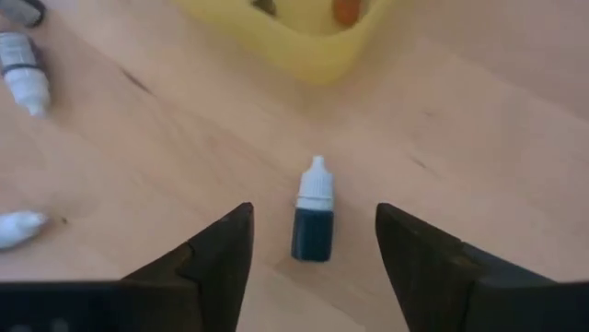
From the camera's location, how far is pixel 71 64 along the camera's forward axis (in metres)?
0.179

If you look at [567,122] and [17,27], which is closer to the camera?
[567,122]

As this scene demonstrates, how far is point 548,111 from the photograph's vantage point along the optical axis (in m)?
0.148

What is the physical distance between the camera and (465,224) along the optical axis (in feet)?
0.481

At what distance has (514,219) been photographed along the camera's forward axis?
145mm

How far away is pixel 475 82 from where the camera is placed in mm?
153

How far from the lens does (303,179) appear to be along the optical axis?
0.153 m

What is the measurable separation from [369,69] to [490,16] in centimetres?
6.9

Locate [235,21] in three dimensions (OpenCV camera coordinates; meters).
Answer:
(-0.032, -0.080, 0.165)

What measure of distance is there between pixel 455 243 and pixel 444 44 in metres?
0.124

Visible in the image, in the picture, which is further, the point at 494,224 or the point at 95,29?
the point at 95,29

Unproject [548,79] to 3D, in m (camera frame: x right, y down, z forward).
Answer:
(0.129, -0.043, 0.149)

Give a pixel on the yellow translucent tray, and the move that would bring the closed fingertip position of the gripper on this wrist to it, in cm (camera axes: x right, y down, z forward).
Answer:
(313, 41), offset (0.0, -8.4, 4.8)

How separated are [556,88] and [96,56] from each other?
0.833ft

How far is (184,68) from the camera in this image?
0.560 feet

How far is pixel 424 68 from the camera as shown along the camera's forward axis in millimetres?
156
